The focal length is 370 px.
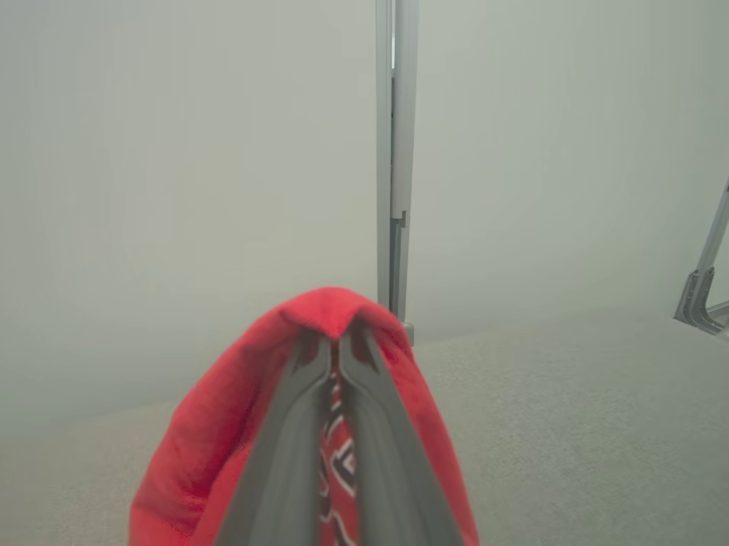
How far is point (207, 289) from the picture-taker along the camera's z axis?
64.1cm

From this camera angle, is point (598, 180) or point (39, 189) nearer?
point (39, 189)

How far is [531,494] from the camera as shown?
0.324 m

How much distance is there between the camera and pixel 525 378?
471 mm

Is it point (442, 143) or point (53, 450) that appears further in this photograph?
point (442, 143)

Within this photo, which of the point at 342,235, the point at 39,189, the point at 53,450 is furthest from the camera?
the point at 342,235

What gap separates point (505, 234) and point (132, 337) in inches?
30.25

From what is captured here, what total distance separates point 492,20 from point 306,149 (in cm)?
40.2

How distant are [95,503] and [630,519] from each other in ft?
1.480

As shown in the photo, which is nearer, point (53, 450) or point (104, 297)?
point (53, 450)

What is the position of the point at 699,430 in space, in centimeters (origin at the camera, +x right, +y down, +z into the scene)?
(34.3, 16.2, 39.2)

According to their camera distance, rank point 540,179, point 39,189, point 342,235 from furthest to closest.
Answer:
point 540,179 > point 342,235 > point 39,189

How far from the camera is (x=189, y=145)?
551 mm

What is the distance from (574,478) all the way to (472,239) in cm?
54.6

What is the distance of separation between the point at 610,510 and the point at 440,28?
69.1cm

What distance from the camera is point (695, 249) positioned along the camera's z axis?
1070 mm

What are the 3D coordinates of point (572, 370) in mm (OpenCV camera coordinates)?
(261, 123, 487)

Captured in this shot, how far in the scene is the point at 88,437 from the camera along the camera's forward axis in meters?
0.390

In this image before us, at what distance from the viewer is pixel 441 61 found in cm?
65.0

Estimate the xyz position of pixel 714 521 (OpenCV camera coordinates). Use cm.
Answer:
(28.1, 20.0, 30.3)

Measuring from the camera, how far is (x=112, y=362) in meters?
0.619

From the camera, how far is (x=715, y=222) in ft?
3.439

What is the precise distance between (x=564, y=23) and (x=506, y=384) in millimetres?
680
